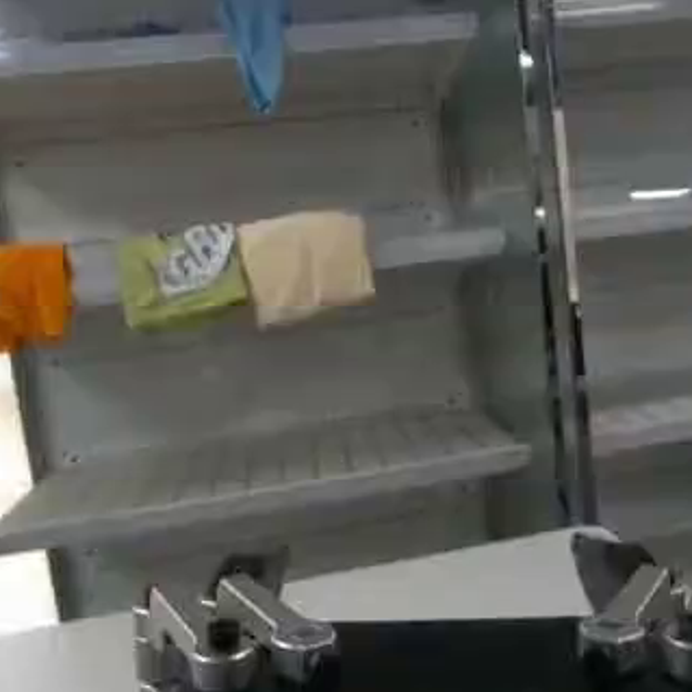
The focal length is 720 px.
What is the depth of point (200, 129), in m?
1.449
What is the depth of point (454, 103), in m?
1.397
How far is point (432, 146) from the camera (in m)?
1.520
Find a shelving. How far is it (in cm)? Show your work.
Location: (152, 491)
Endpoints: (6, 518), (514, 440)
Size in the image = sqrt((514 - 6)**2 + (518 - 440)**2) = 514 px
Physical size ~ 87.4 cm
Distance from the camera = focal length * physical size / size in the image = 720 * 87.4 / 514 = 122.4 cm
